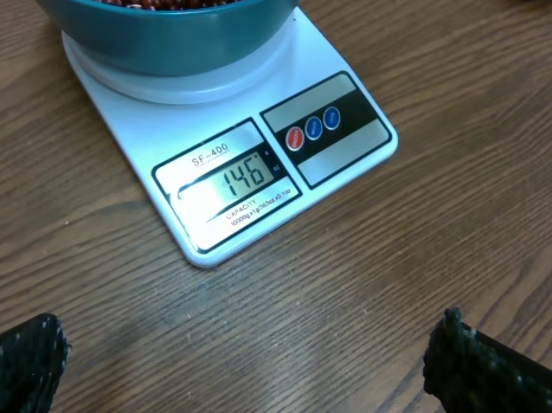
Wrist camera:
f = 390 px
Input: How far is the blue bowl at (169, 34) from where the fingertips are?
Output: Looks like 5.0 inches.
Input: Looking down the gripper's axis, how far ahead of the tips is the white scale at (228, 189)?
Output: 5.0 inches ahead.
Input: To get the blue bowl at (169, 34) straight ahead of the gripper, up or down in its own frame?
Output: Move up.
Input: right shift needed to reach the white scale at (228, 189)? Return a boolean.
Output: False
